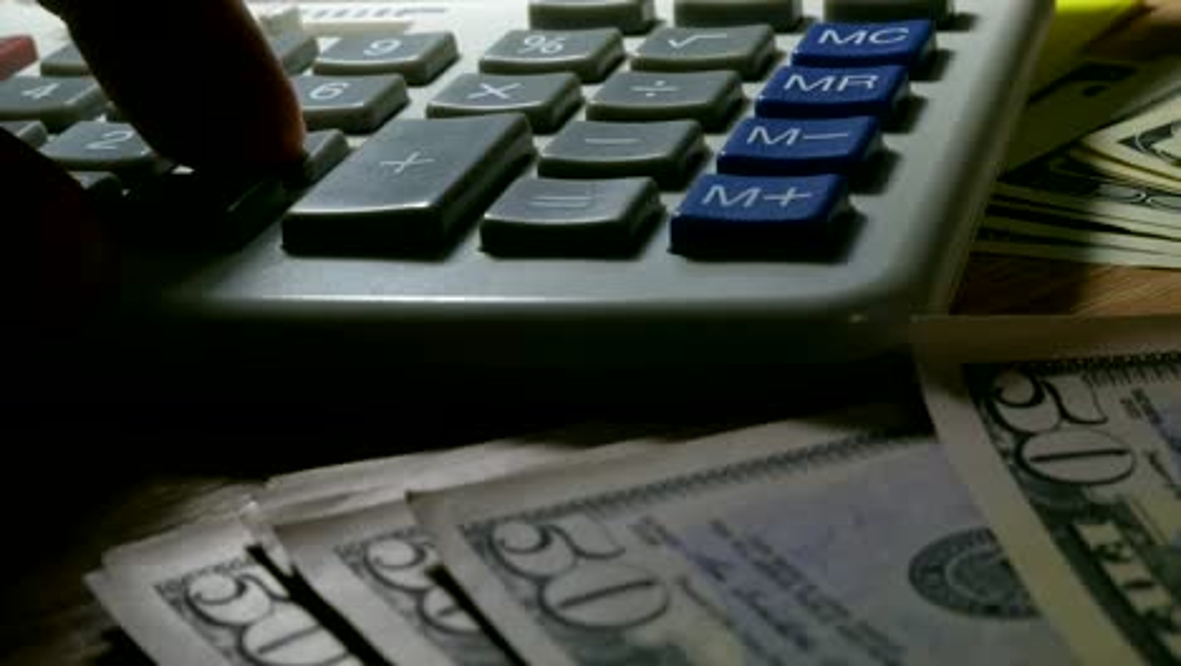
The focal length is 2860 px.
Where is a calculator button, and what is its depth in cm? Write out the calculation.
Position in the image: (410, 187)
Edges: (283, 243), (528, 134)
Span in pixels = sqrt((528 - 283)**2 + (243 - 134)**2) = 268 px
Physical span ~ 2.3 cm
Depth = focal length * physical span / span in pixels = 2860 * 2.3 / 268 = 24.5 cm
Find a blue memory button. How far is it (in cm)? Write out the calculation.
Position in the image: (758, 215)
Edges: (669, 228), (846, 203)
Span in pixels = sqrt((846 - 669)**2 + (228 - 203)**2) = 179 px
Physical span ~ 1.5 cm
Depth = focal length * physical span / span in pixels = 2860 * 1.5 / 179 = 24.0 cm
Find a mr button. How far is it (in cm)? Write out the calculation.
Position in the image: (834, 92)
Edges: (758, 97), (909, 89)
Span in pixels = sqrt((909 - 758)**2 + (97 - 89)**2) = 151 px
Physical span ~ 1.4 cm
Depth = focal length * physical span / span in pixels = 2860 * 1.4 / 151 = 26.5 cm
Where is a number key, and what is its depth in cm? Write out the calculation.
Position in the image: (389, 56)
Edges: (316, 59), (458, 54)
Span in pixels = sqrt((458 - 316)**2 + (59 - 54)**2) = 142 px
Physical span ~ 1.4 cm
Depth = focal length * physical span / span in pixels = 2860 * 1.4 / 142 = 28.2 cm
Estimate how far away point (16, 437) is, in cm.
24.6
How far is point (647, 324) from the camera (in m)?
0.229
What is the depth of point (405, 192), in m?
0.248
